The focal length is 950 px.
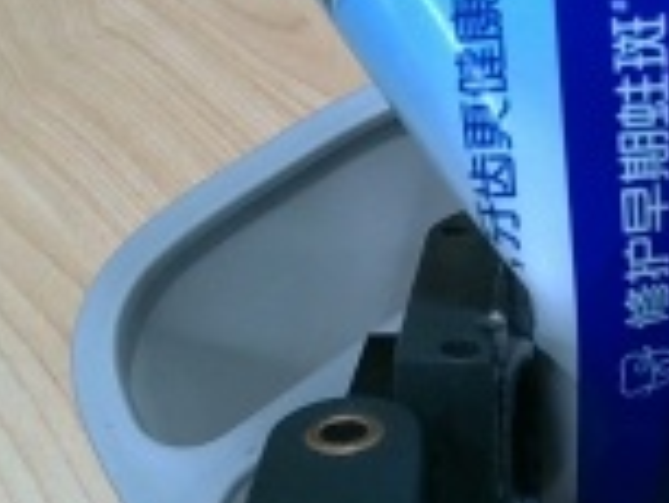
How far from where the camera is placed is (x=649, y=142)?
0.068 m

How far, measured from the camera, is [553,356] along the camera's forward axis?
80mm

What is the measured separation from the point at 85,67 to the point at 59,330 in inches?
3.62

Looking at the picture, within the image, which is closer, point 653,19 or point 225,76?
point 653,19

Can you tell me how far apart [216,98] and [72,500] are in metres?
0.123

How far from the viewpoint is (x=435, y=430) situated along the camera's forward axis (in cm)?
7.6

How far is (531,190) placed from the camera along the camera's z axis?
0.241ft

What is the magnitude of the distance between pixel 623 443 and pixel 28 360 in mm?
213

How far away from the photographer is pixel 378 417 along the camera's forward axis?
0.244 feet

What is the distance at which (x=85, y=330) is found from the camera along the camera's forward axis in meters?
0.131

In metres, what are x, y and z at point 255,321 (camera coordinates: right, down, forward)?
(-0.011, 0.010, 0.146)

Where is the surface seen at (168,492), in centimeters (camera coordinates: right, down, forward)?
(-1.6, 2.5, 10.4)

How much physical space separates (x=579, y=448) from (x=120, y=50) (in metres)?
0.266

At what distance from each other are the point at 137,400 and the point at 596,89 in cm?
8.1

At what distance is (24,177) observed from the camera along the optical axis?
30.0cm

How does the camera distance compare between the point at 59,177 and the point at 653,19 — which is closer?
the point at 653,19

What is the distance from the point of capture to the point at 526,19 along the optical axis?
0.067 m

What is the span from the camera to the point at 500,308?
8.2 cm

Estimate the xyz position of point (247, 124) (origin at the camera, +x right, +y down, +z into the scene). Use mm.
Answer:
(-24, -38, 293)
